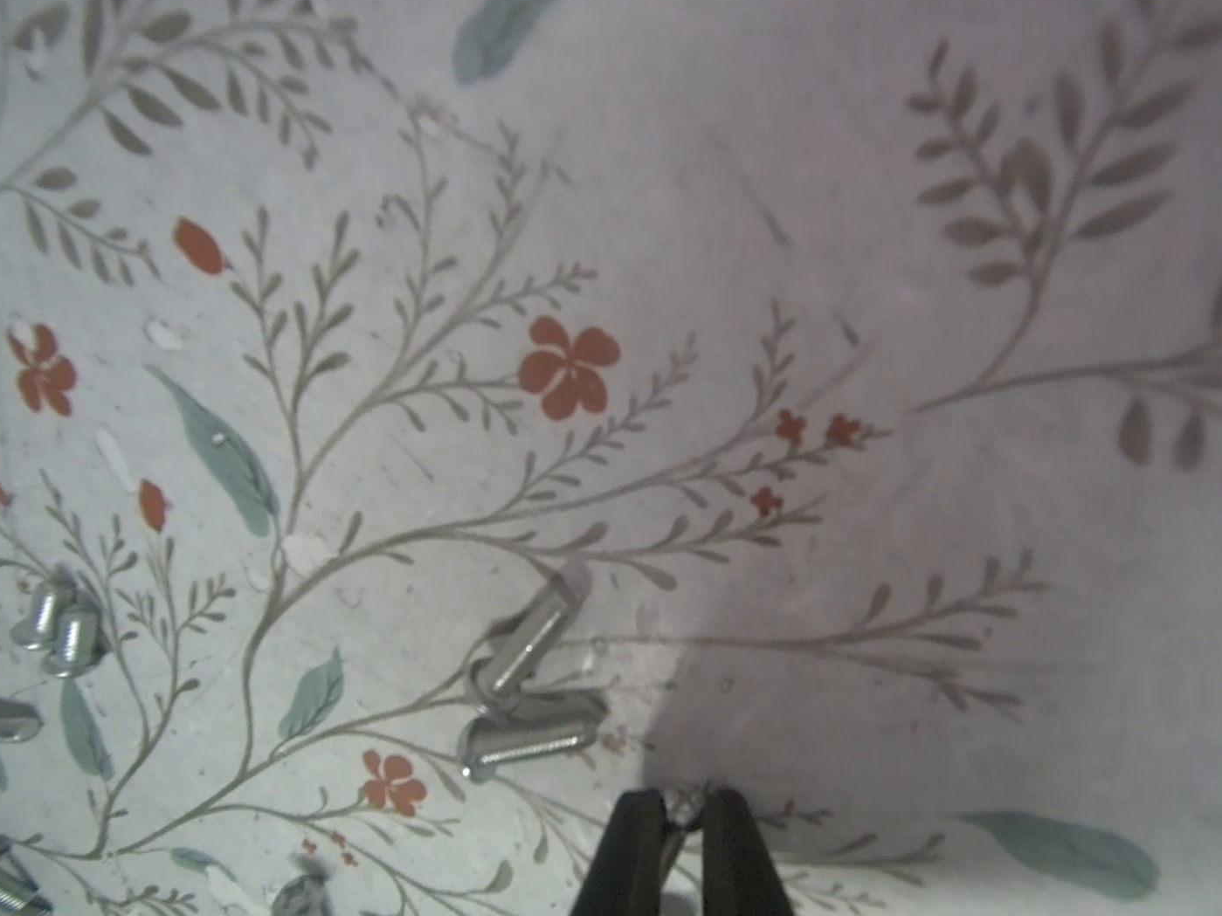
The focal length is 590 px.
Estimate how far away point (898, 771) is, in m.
0.088
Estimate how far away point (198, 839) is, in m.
0.143
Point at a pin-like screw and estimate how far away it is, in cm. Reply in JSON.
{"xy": [549, 724], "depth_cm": 9.8}
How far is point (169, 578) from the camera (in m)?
0.117
